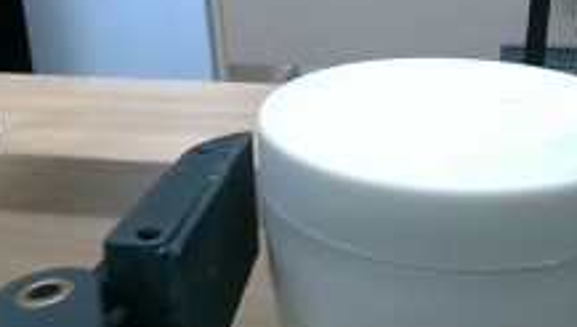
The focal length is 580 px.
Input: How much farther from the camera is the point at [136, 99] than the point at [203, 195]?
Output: 45.7cm
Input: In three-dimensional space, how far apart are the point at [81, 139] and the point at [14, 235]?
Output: 13.5cm
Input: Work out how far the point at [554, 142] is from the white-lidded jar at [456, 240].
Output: 1.9cm
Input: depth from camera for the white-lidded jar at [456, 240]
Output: 6.1cm
